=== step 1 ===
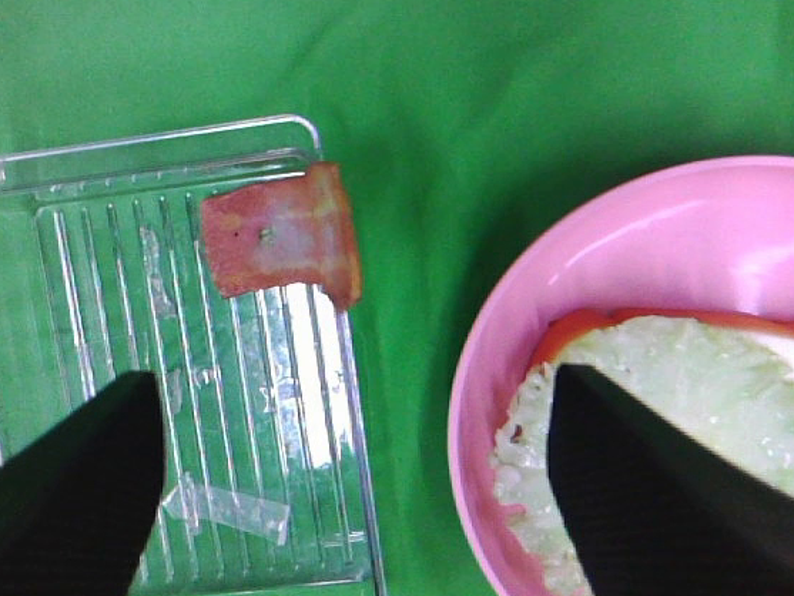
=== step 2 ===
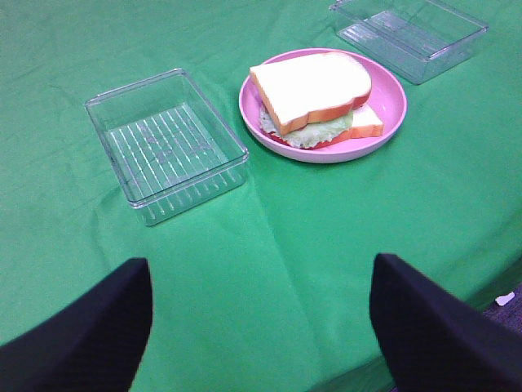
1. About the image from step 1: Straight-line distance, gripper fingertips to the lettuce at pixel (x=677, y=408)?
Roughly 17.8 centimeters.
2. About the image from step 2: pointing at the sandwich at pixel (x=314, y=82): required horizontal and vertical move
Move the gripper 7.4 centimeters to the right and 0.6 centimeters up.
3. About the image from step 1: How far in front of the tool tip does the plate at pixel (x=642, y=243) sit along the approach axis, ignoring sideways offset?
About 14.4 centimeters, forward only.
